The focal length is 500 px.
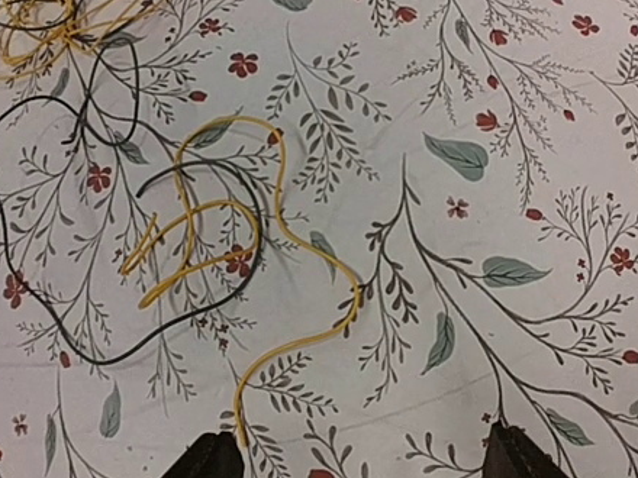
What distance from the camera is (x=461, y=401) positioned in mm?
198

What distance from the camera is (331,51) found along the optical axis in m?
0.247

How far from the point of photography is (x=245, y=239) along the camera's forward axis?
0.223 m

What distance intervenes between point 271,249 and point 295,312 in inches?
1.18

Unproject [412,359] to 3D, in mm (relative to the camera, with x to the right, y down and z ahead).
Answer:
(39, 52, 205)

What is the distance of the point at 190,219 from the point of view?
22.7 centimetres

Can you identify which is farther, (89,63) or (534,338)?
(89,63)

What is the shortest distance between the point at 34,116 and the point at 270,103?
143 mm

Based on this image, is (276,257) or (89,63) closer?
(276,257)

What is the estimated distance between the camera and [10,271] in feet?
0.745

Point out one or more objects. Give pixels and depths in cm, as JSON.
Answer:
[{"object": "yellow-and-black knot", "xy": [61, 5], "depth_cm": 27.2}]

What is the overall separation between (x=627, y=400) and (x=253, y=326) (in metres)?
0.176

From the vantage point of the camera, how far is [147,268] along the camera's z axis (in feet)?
0.731

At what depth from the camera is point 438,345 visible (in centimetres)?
20.6

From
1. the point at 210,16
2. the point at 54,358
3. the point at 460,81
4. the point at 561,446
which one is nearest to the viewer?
the point at 561,446

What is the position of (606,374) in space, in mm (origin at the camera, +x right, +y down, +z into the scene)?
(131, 65, 195)

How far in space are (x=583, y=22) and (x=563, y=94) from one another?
59 millimetres

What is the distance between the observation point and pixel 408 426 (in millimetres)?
198
